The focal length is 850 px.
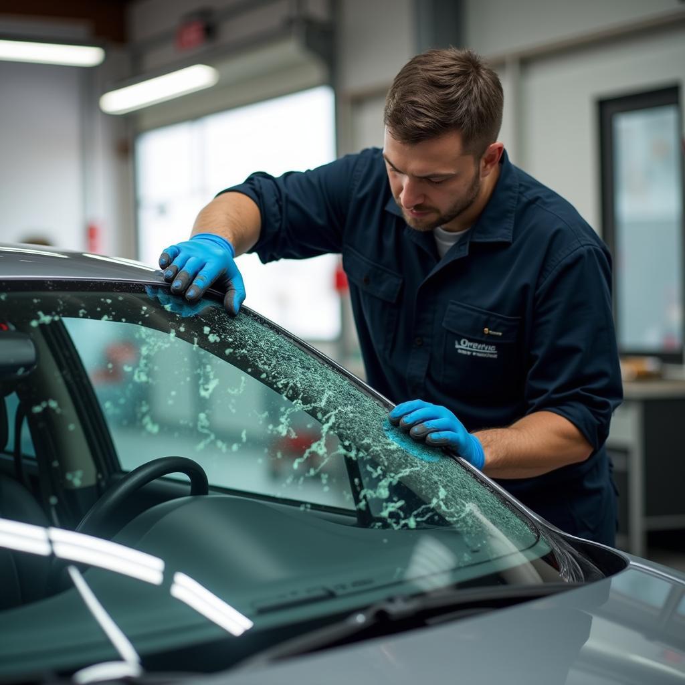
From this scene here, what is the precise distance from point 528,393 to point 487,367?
3.2 inches

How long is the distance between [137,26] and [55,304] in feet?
21.7

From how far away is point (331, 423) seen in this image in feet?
3.52

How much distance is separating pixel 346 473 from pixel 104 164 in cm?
688

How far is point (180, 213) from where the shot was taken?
6902 millimetres

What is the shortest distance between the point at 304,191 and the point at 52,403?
0.62 m

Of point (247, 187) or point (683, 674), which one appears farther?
point (247, 187)

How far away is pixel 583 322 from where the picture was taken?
4.57ft

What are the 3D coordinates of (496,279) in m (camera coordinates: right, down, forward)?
(0.26, -0.11, 1.47)

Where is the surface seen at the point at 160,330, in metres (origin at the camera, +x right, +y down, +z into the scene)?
(-0.23, -0.01, 1.09)

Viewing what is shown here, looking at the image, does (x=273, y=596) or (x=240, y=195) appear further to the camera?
(x=240, y=195)

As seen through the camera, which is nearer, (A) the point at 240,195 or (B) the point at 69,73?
(A) the point at 240,195

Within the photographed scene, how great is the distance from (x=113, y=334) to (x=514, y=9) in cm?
347

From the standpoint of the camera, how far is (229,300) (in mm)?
1175

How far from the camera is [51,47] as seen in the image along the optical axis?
534 cm

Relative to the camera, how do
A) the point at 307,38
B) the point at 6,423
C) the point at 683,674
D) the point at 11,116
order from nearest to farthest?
the point at 683,674 < the point at 6,423 < the point at 307,38 < the point at 11,116

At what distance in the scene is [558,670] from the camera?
0.73 m

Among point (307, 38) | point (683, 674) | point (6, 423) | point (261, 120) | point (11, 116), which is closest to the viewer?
point (683, 674)

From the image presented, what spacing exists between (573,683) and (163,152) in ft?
22.2

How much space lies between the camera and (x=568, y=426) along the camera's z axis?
4.47 ft

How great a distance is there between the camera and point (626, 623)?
833 millimetres

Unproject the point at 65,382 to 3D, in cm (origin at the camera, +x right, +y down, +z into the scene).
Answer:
(-47, 7, 146)

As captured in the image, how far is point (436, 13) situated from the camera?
419 centimetres
